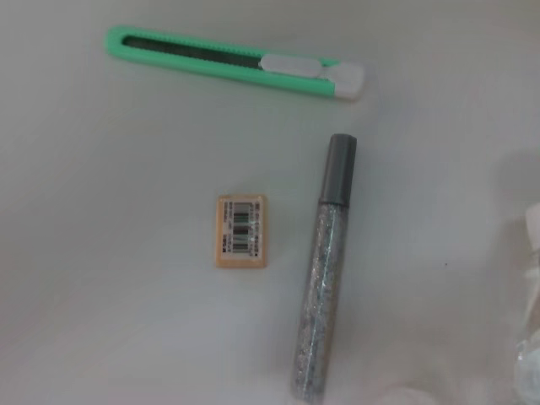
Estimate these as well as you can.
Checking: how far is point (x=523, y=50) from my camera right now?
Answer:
23.9 cm
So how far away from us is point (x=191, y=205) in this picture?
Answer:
23.3 cm
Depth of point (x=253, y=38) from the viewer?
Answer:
25.1 cm
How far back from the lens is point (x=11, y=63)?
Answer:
25.8 cm
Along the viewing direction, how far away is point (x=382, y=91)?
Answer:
24.0 cm
